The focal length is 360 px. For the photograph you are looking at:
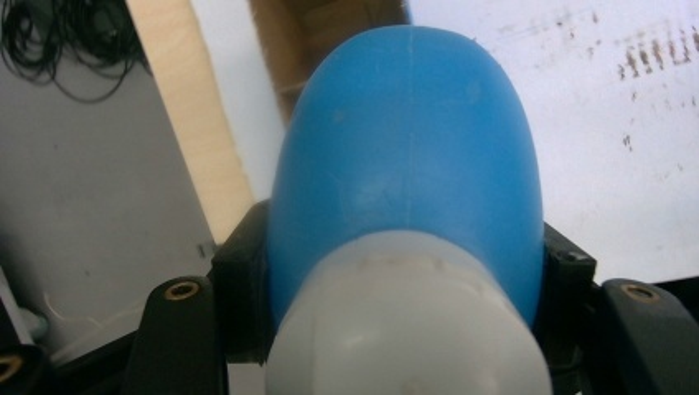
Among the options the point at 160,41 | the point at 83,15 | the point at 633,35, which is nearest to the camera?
the point at 633,35

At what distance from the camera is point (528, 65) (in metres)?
0.363

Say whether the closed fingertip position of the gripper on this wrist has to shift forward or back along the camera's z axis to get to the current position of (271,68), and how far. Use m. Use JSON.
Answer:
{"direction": "forward", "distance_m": 0.121}

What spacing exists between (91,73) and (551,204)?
1412 mm

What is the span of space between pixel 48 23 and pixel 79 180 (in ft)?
1.710

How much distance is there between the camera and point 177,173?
1.219 m

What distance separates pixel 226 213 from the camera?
47.6 centimetres

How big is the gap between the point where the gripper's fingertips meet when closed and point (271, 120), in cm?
34.6

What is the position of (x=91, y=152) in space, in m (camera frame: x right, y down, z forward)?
(-0.913, -0.162, 1.255)

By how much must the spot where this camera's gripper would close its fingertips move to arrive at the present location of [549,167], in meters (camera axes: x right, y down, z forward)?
(0.204, -0.041, 0.267)

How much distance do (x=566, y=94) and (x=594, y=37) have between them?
0.058m

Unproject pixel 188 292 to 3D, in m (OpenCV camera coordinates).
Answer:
(-0.031, 0.018, 0.069)

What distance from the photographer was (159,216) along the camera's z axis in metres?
1.265

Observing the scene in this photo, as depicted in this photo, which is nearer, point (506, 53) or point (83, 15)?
point (506, 53)

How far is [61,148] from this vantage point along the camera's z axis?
126.9cm

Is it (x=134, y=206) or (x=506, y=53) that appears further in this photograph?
(x=134, y=206)

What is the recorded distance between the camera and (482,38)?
14.36 inches

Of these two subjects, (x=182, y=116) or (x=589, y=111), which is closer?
(x=589, y=111)

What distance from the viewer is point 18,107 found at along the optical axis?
1.257 meters

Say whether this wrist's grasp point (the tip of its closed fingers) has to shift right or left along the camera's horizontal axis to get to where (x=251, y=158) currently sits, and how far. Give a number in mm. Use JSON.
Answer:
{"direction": "left", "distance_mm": 132}

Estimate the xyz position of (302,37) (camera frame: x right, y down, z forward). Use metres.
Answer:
(-0.051, -0.173, 0.382)

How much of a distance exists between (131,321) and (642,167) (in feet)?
5.325

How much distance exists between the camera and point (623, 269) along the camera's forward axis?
392mm

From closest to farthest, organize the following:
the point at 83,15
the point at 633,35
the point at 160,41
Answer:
the point at 633,35
the point at 160,41
the point at 83,15

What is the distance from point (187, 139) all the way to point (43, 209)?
1.292 metres

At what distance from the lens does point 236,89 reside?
42.9cm

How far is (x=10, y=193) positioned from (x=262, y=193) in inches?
57.75
